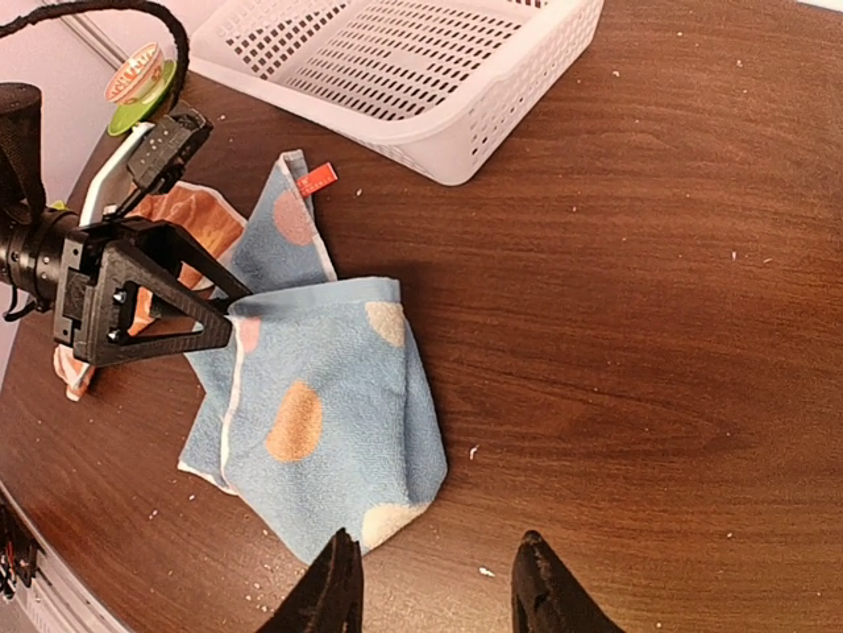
### After a forward step of 27 cm, would the gripper's fingertips sit beyond the blue towel near (318, 427)?
Yes

### which way do i move the gripper sideways to get away from the orange tag?
right

### To steer the gripper away from the orange tag, which vertical direction in the image is correct?
down

### Which horizontal direction in the frame should the gripper slide to get away from the blue towel near (318, 427)?
right

### Please state whether the blue towel near (318, 427) is down or up from the orange tag in the image frame.
down

### Would a 15 cm advance along the gripper axis move the fingertips beyond the level of the orange tag?
No

